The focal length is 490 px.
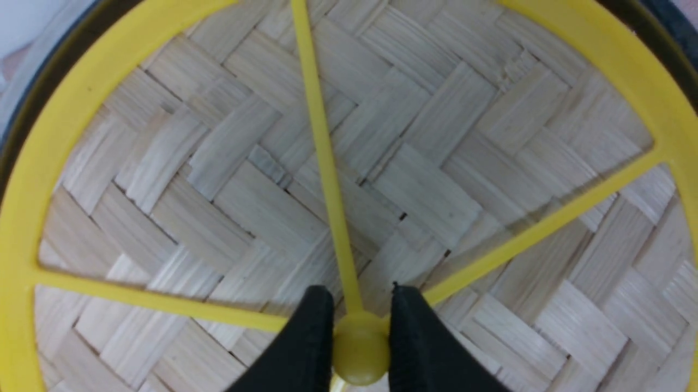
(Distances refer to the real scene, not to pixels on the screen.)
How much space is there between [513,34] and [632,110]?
37 millimetres

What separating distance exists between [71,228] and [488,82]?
0.12 meters

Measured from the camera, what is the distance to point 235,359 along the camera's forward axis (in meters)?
0.13

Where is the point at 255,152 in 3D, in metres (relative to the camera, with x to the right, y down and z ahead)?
(-0.025, -0.013, 0.131)

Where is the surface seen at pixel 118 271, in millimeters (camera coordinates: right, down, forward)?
(-62, 18, 131)

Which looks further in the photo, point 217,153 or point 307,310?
point 217,153

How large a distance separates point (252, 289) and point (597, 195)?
0.302ft

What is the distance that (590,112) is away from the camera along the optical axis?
5.05 inches

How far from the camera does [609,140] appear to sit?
128 millimetres

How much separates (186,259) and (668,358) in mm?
128

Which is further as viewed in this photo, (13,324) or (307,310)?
(13,324)

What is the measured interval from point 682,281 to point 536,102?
0.194 ft

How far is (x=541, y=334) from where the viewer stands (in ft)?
0.41

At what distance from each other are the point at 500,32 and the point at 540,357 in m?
0.08

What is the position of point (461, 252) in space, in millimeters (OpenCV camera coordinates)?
(28, 13, 125)

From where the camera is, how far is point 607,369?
0.13 meters

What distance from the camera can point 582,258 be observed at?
125 mm

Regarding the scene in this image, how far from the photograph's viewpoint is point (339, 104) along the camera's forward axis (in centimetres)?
12.6

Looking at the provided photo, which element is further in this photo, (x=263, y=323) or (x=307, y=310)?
(x=263, y=323)

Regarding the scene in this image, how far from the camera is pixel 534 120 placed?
0.413 feet

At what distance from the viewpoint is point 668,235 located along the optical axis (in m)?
0.13
